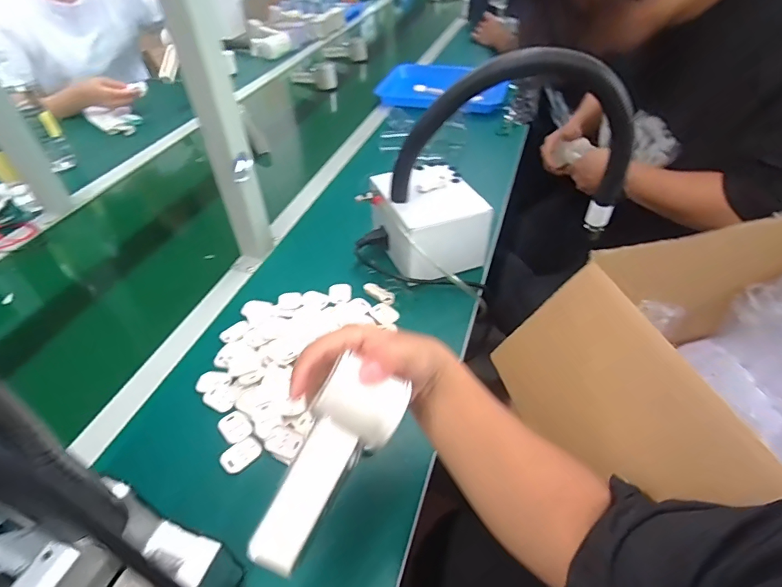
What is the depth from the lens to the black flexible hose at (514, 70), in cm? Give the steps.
Opposite edges: (398, 153), (632, 153)
Real span parallel to the image plane ≈ 30.5 cm
Span in the image = 632 - 398 = 234 px
Focal length ≈ 440 px
Depth = focal length · real span / span in the image = 440 · 30.5 / 234 = 57.4 cm
